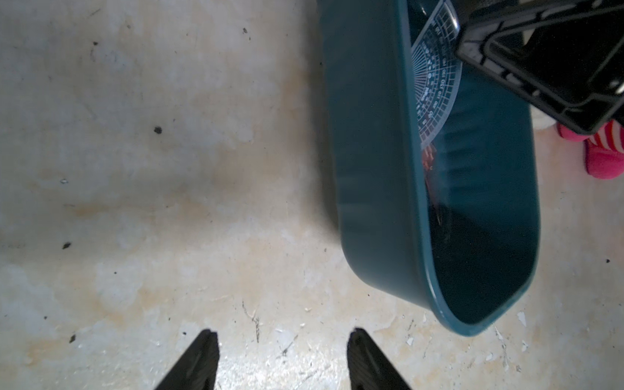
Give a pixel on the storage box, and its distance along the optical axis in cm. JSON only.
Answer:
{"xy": [366, 130], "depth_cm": 13.4}

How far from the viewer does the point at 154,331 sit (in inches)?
5.56

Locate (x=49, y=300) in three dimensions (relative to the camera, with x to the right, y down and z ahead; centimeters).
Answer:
(-14.4, 5.4, 12.0)

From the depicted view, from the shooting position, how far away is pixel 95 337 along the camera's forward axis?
0.128 metres

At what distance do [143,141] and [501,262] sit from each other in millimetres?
258

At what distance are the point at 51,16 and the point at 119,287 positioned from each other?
0.492 ft

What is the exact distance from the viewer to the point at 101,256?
0.131m

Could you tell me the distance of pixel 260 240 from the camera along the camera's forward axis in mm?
173

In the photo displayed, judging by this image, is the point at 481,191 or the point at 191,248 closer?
the point at 191,248

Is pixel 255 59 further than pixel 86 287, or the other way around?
pixel 255 59

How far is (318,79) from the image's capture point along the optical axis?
198 millimetres

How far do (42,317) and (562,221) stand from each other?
0.520 m

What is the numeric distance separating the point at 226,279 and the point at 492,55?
0.690ft

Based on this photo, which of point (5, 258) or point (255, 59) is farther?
point (255, 59)

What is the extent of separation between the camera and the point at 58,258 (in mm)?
122

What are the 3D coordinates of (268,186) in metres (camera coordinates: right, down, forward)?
(-0.033, -0.006, 0.177)

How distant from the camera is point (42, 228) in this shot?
4.73 inches

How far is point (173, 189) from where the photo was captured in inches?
5.89
